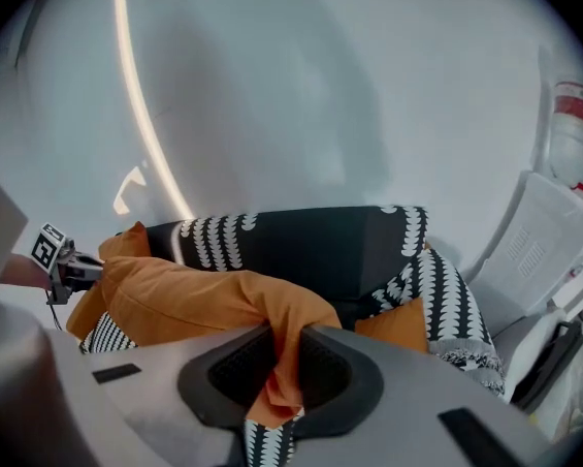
Give me the depth of the orange cushion at column 407, row 327. (in centimetres) 30.9 cm.
Find the distance between pixel column 204, row 227 and the camera. (in centimetres) 50.8 cm.
What's the z-distance of pixel column 389, row 332 from the camera? (in centimetres) 33.6 cm.
